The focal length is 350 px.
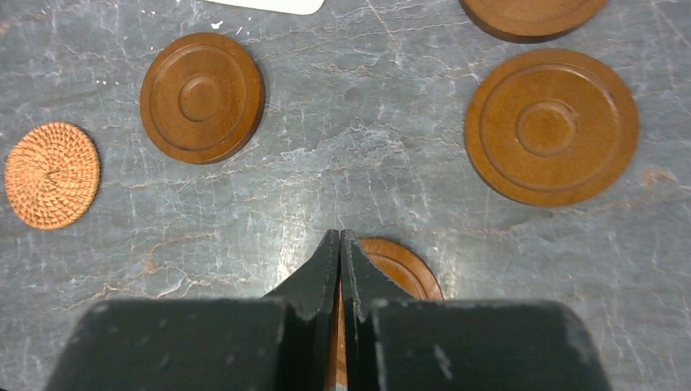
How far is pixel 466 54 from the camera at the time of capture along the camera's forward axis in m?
0.26

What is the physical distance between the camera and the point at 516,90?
0.809 feet

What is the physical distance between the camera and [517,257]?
0.25m

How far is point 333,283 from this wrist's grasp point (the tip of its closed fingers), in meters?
0.06

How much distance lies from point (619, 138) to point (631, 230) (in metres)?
0.06

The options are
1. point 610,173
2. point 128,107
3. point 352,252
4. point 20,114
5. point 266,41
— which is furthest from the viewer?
point 20,114

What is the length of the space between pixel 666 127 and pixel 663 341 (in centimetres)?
14.2

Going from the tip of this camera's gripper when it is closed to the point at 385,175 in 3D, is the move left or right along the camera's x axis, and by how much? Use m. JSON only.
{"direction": "right", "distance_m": 0.032}

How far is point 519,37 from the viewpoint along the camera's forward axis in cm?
24.9

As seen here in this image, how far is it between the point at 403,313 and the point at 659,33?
319mm

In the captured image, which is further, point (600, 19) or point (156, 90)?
point (156, 90)

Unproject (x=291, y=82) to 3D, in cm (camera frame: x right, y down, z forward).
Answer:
(-4.3, -9.3, 28.5)

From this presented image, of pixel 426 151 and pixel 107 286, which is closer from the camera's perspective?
pixel 426 151

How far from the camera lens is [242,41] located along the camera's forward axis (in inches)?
11.58

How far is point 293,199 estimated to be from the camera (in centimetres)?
27.9

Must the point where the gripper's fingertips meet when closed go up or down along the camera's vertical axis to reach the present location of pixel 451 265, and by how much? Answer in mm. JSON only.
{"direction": "down", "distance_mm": 32}

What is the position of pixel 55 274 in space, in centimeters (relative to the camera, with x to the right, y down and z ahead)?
(-26.0, 7.0, 31.5)

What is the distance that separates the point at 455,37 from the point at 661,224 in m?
0.19

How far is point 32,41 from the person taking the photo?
1.098 ft

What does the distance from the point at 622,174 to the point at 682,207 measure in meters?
0.04

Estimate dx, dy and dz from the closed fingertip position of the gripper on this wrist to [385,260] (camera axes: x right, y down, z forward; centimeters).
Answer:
(3.1, 2.8, 10.3)

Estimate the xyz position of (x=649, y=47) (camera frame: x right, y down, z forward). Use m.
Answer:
(0.210, -0.103, 0.240)

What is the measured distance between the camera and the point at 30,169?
320 millimetres

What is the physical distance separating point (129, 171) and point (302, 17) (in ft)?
0.65

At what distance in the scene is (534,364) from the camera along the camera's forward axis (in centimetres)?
3.0

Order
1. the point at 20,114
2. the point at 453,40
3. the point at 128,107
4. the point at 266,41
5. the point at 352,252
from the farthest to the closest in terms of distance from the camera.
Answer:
the point at 20,114, the point at 128,107, the point at 266,41, the point at 453,40, the point at 352,252
